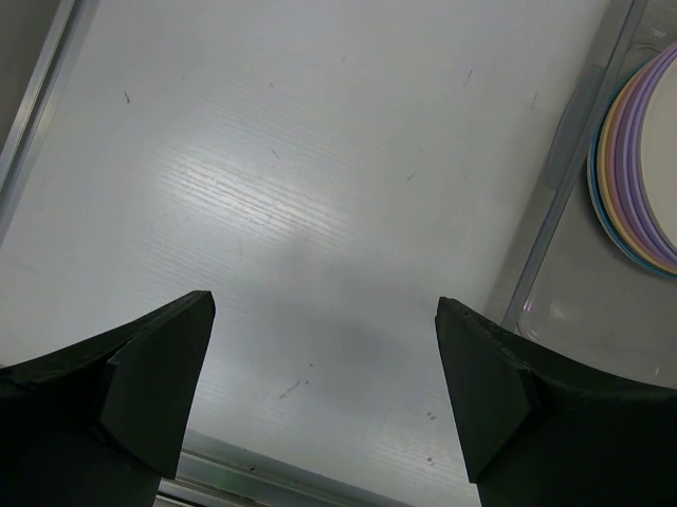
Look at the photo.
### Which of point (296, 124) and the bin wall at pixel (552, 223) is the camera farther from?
point (296, 124)

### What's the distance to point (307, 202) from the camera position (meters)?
0.350 meters

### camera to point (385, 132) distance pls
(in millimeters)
354 millimeters

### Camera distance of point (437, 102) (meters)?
0.357 meters

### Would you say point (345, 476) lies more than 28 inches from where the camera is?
no

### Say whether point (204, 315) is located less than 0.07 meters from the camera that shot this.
no

